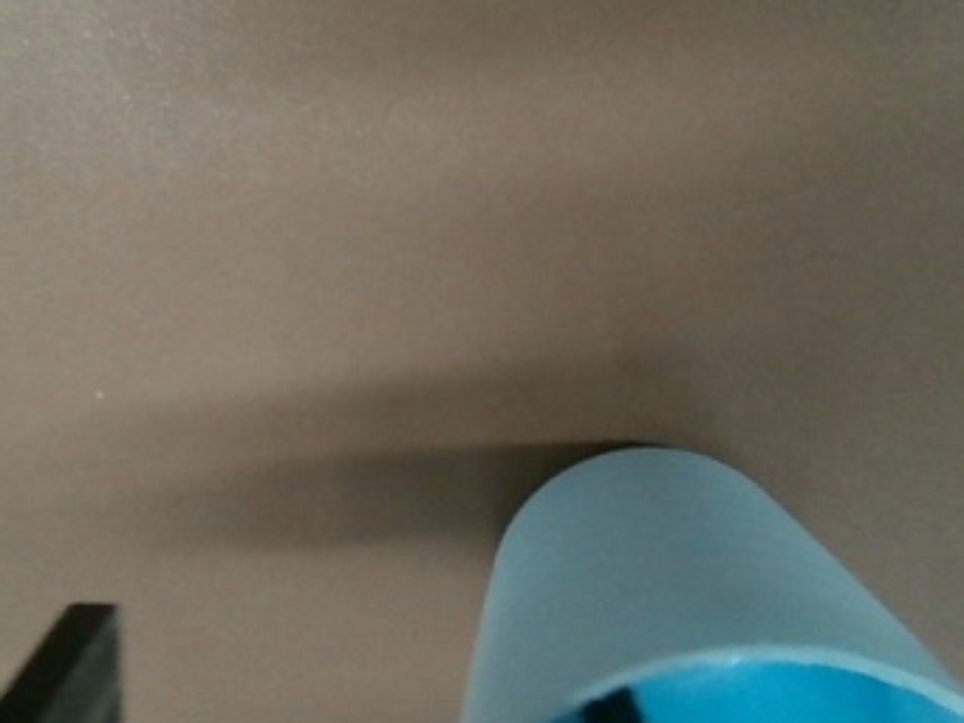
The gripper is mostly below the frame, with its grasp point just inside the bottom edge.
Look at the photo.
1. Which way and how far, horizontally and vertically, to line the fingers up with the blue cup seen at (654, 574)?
Right by 4.4 cm; up by 2.4 cm.
